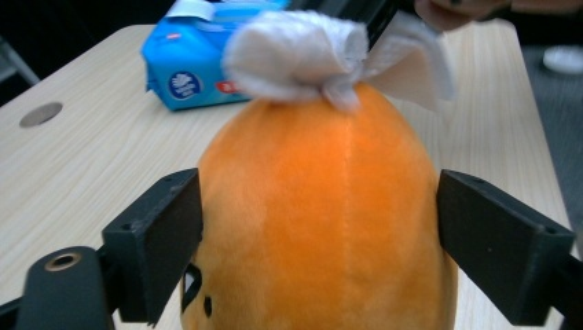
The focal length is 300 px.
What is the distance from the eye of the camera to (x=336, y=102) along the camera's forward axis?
9.5cm

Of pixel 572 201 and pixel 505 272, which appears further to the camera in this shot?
pixel 572 201

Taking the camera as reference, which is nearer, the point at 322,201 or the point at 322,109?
the point at 322,201

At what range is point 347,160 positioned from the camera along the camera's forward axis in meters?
0.09

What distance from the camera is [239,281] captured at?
0.08 metres

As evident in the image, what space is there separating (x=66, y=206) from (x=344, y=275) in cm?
27.0

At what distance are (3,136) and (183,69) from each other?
0.25 m

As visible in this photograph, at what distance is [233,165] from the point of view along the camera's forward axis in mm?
91

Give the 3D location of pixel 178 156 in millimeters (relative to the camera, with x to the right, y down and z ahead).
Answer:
(-103, -8, 271)

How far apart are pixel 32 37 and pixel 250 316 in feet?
6.96

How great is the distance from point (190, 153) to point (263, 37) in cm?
21.1

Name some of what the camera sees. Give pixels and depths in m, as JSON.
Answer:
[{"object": "pack", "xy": [186, 68], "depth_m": 0.279}, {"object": "wipe", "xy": [296, 55], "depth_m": 0.082}, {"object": "toy", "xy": [323, 220], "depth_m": 0.075}]

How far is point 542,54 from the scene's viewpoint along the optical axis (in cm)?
137.3

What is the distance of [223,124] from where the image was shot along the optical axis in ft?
0.96

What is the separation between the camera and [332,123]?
0.309 ft

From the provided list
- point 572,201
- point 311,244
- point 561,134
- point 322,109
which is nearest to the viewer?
point 311,244

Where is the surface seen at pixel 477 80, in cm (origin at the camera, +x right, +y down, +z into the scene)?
(17.6, -8.0, 28.1)

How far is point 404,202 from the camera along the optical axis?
0.08 metres
